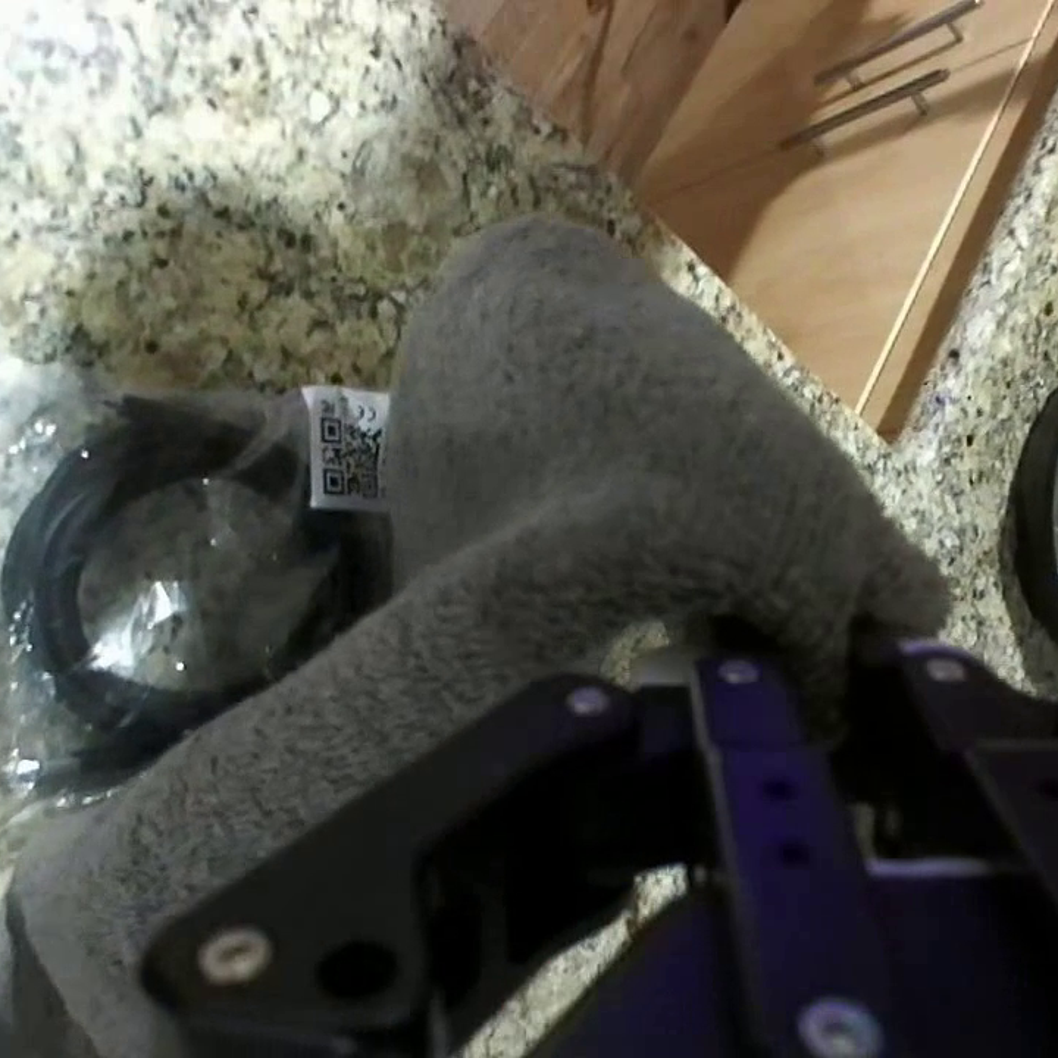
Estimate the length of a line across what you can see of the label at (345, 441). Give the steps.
True span ≈ 4.9 cm
Edges: (345, 388), (345, 510)
Apparent span = 510 - 388 = 122 px
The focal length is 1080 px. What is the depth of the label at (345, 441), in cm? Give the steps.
Distance = focal length * true span / apparent span = 1080 * 4.9 / 122 = 43.4 cm
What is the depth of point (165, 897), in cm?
14.4
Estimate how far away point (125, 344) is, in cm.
41.4
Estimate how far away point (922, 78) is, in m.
0.942
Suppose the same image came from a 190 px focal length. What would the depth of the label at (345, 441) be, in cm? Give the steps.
Distance = focal length * true span / apparent span = 190 * 4.9 / 122 = 7.6 cm
